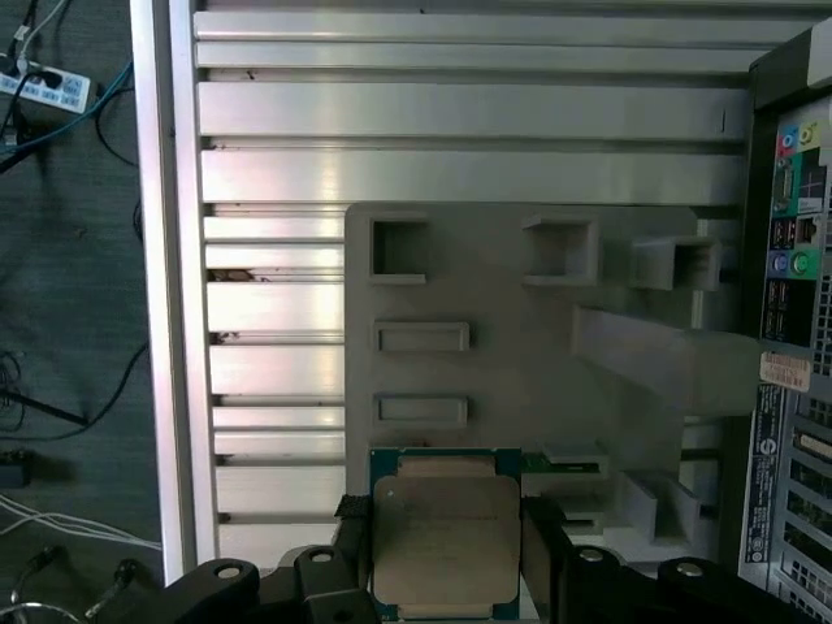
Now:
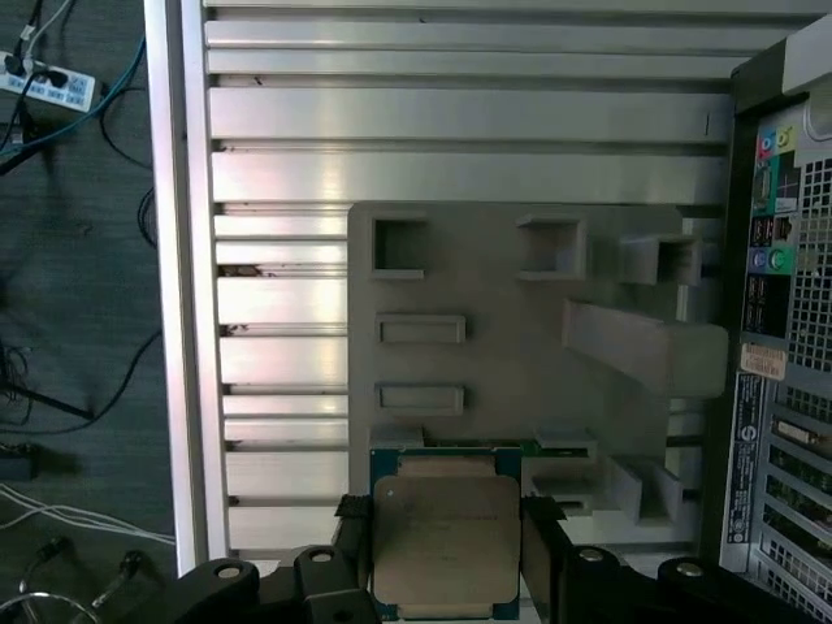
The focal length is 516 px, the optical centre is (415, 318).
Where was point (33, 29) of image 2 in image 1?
[27, 29]
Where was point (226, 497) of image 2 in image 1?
[217, 512]
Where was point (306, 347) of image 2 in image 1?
[301, 356]
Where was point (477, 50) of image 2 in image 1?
[481, 42]
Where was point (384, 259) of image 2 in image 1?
[383, 263]
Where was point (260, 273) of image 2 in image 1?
[253, 278]
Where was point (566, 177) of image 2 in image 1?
[575, 176]
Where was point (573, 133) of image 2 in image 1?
[583, 130]
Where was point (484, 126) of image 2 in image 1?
[488, 123]
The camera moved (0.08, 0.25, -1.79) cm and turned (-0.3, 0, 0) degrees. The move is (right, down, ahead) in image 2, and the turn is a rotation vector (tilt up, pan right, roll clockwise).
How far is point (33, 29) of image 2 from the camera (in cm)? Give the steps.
Same point in image 1: (27, 29)
Lens distortion: small
With the camera's turn undone = (27, 29) rotated by (0.3, 0, 0) degrees = (26, 25)
Parallax in x = 26 - 33 = -7 px, too small to triangulate
Depth by eye ~ 106.5 cm
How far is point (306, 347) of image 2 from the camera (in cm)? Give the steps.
Same point in image 1: (301, 356)
Lens distortion: small
With the camera's turn undone = (301, 356) rotated by (0.3, 0, 0) degrees = (301, 353)
Parallax in y = 353 - 347 = 6 px, too small to triangulate
Depth by eye ~ 34.2 cm
